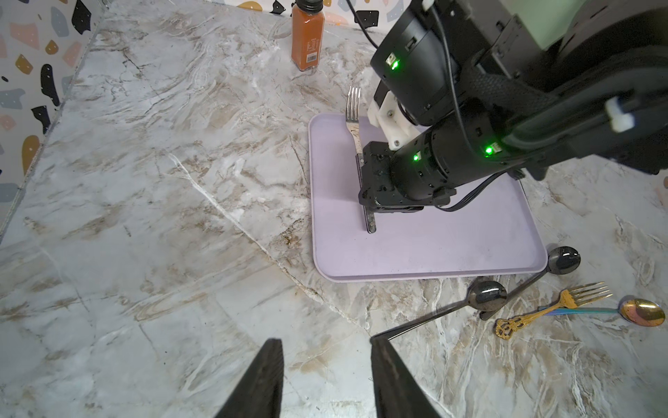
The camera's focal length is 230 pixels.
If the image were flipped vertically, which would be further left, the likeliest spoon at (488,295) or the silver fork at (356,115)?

The silver fork

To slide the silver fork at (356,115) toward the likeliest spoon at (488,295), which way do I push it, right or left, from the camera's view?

Right

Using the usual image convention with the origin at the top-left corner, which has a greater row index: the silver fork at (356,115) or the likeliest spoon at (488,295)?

The likeliest spoon

